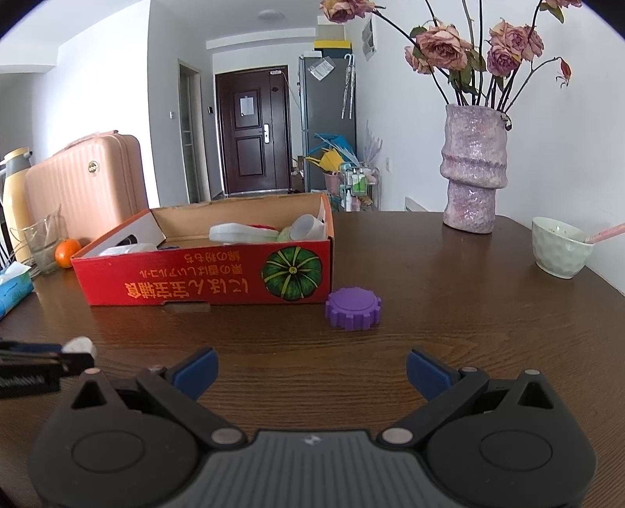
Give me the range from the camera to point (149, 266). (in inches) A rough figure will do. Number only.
11
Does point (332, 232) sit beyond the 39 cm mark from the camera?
no
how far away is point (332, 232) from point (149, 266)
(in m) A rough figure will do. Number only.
0.20
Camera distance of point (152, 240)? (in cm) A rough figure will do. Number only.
46
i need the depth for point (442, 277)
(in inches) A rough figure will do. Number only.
14
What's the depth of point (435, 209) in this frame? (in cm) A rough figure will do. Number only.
113
